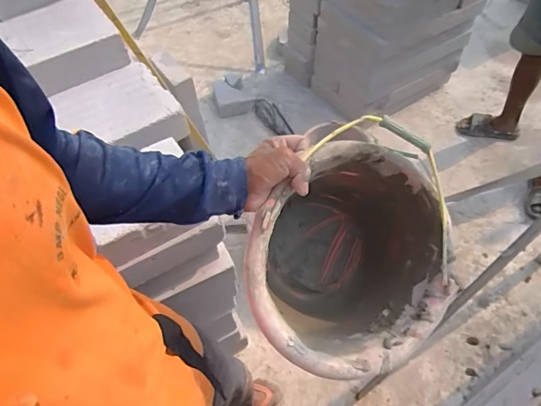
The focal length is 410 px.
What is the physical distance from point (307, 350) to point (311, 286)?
19.3 centimetres

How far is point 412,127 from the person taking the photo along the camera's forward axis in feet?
6.433

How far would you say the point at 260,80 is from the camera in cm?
227.3

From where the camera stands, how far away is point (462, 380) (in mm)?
1326

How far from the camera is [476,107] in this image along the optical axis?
2.102 m

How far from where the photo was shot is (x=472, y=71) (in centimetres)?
228.6

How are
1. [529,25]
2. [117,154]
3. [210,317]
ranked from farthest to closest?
[529,25], [210,317], [117,154]

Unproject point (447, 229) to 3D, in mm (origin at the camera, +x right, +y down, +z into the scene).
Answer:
(239, 36, 549)

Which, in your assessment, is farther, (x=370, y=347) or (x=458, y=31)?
(x=458, y=31)

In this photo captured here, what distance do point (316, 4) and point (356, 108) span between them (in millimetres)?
505

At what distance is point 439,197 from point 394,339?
0.653ft

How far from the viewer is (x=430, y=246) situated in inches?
22.43

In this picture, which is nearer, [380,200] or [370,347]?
[370,347]

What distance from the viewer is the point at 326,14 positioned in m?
1.833

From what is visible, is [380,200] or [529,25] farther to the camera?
[529,25]

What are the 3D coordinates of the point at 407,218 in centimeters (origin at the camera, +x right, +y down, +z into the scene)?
(20.9, 2.4, 61.9)

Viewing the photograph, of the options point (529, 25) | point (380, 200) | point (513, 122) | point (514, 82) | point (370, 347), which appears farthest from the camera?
point (513, 122)

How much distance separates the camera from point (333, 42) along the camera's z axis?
1.892 metres

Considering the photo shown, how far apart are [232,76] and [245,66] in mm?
139

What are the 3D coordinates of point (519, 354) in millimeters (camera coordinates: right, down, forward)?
(849, 513, 1370)

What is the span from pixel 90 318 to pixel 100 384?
1.93 inches

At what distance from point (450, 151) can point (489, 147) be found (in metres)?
0.174

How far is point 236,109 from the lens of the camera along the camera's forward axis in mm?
2071
